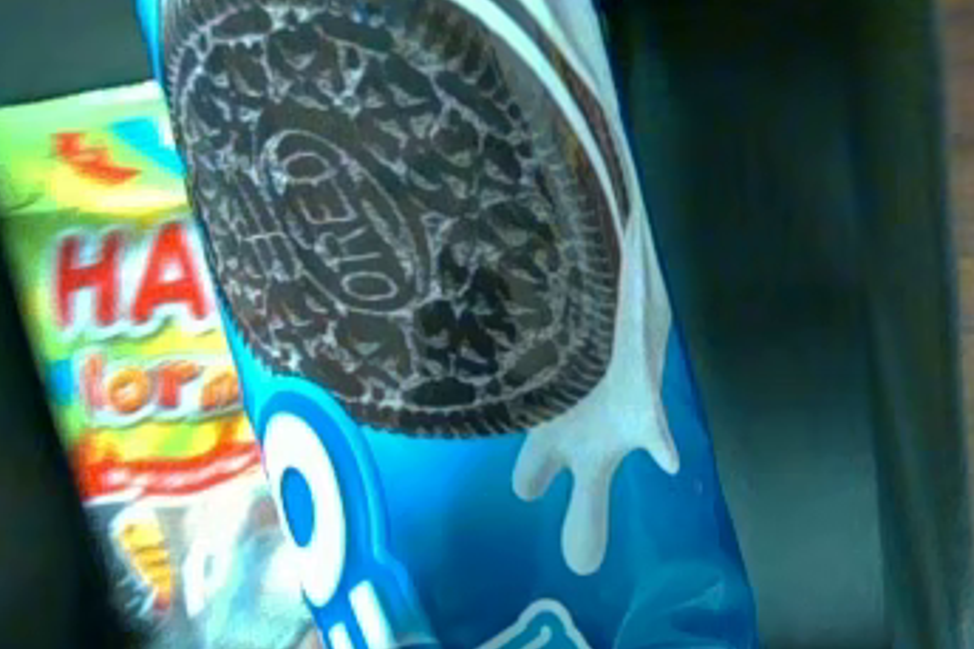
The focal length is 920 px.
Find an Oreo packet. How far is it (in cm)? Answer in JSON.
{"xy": [403, 140], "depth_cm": 7.4}
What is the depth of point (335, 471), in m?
0.078
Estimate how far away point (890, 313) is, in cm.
18.0
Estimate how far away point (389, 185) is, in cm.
7.5
